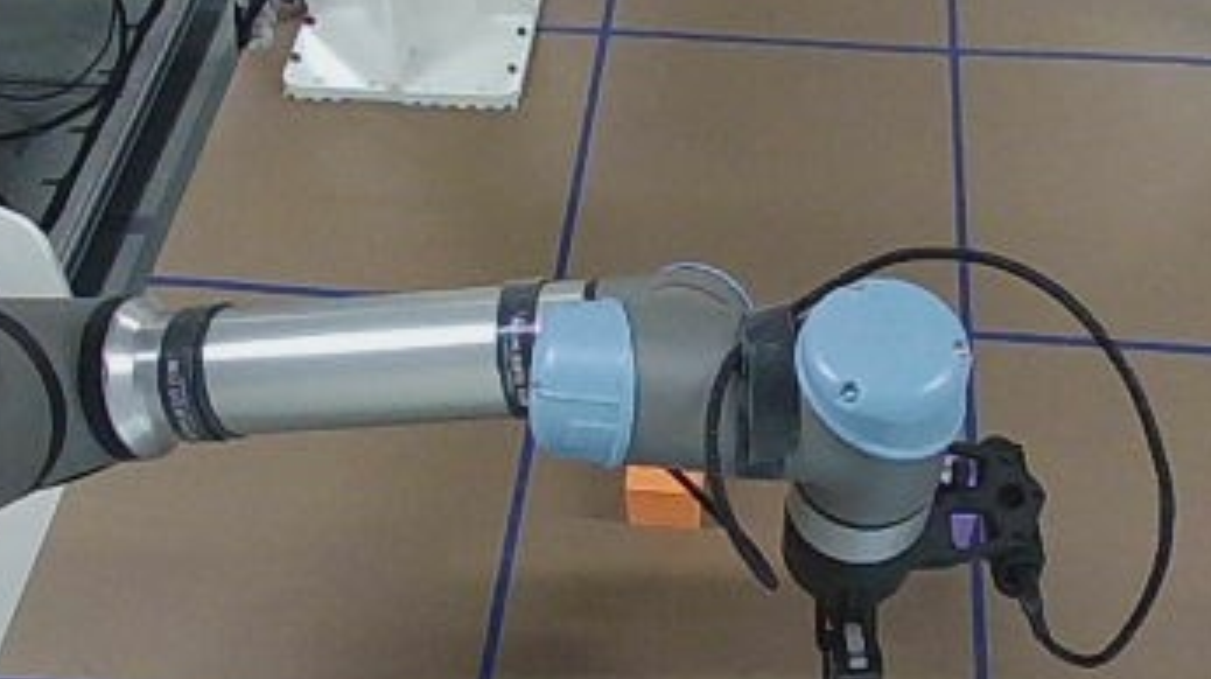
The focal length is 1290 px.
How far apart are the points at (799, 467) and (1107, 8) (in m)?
1.113
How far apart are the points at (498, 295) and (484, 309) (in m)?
0.013
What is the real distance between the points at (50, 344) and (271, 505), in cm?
45.3
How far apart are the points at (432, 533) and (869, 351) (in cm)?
66.5
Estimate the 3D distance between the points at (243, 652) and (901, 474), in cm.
69.2
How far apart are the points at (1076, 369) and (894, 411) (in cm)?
72.5
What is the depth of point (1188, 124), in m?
1.396
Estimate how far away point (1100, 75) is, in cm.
144.5
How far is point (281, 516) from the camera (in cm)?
112.2
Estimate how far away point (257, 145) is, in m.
1.368
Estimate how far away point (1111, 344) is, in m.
1.223
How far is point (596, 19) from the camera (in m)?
1.494
